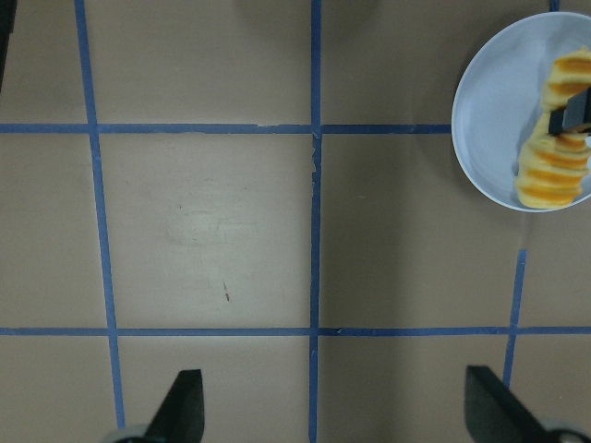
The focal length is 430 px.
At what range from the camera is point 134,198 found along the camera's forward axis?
478 millimetres

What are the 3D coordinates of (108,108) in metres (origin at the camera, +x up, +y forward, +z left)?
(0.122, 0.455, 0.202)

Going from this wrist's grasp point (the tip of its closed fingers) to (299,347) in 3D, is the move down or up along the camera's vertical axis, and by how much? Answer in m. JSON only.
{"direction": "down", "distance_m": 0.094}

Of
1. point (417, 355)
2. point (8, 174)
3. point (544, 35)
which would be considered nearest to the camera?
point (544, 35)

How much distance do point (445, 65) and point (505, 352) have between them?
348 mm

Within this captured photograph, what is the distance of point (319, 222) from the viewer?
487 millimetres

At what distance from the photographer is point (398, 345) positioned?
0.52 m

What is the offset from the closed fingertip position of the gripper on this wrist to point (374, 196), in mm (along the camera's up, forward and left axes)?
(88, 321, -73)

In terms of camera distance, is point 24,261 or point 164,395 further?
point 164,395

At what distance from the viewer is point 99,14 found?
17.09 inches

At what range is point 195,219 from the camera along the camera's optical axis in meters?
0.48

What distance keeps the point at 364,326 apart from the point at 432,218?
0.499 ft

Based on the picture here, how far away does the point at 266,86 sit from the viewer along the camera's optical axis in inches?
17.81

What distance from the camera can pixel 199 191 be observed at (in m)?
0.48

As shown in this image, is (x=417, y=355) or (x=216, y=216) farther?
(x=417, y=355)

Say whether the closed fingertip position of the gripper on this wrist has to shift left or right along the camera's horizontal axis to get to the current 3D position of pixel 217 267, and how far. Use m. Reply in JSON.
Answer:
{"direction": "left", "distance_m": 0.106}

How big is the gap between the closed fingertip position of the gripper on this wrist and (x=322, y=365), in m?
0.39

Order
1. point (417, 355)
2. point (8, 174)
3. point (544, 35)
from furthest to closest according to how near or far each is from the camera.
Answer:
point (417, 355)
point (8, 174)
point (544, 35)

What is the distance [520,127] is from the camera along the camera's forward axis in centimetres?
46.5

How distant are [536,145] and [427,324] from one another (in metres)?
0.23

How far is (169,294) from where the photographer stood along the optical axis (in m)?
0.51

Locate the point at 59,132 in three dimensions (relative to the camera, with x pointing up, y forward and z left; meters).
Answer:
(0.098, 0.460, 0.256)

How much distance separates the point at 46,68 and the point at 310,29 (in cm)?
27.8

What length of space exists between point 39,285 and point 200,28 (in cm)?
34.5

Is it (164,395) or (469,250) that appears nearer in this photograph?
(469,250)

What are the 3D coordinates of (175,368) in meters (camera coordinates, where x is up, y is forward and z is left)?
(-0.179, 0.526, 0.150)

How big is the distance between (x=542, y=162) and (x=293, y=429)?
429mm
